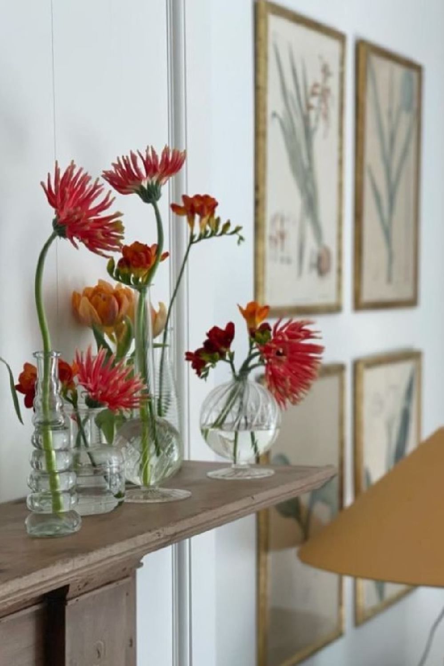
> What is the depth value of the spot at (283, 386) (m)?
2.035 metres
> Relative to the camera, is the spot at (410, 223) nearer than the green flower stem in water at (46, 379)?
no
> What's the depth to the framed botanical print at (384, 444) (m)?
2.966 metres
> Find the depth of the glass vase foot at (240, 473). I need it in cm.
205.1 centimetres
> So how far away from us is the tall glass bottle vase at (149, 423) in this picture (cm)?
190.1 centimetres
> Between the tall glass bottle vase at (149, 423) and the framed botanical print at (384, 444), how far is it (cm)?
112.7 centimetres
